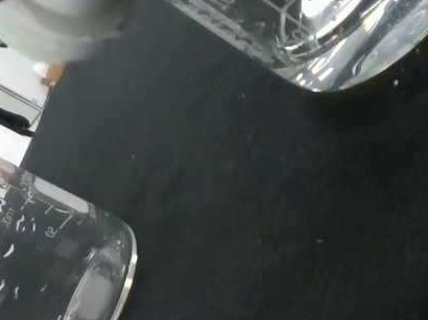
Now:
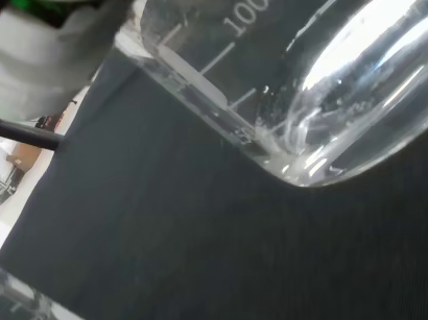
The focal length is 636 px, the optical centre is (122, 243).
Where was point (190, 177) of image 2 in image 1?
[182, 47]
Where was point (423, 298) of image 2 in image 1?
[378, 109]
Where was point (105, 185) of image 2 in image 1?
[110, 75]
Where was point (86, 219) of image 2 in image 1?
[93, 112]
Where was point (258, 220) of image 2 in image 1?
[238, 72]
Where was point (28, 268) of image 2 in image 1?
[45, 171]
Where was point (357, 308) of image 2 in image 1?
[319, 134]
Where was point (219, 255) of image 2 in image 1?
[203, 116]
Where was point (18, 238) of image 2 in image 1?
[37, 145]
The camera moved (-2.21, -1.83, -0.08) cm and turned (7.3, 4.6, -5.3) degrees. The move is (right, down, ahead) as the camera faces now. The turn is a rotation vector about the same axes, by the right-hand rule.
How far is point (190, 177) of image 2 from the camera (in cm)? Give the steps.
Same point in image 1: (182, 47)
Lens distortion: small
Without the rotation = (182, 47) rotated by (-7.3, -4.6, 5.3) degrees = (143, 137)
Disparity in x = 143 - 190 = -47 px
Pixels from centre = 143 - 122 = 21 px
Depth = (focal length × move right - pixels from centre × move ahead) / disparity = (636 × (-2.21) - 21 × (-0.08)) / (-47) = (-1405.56 - (-1.68)) / (-47) = -1403.88 / (-47) = 29.9 cm
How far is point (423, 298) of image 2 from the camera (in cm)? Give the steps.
Same point in image 1: (378, 109)
Lens distortion: too large to triangulate
Estimated depth ≈ 14.1 cm
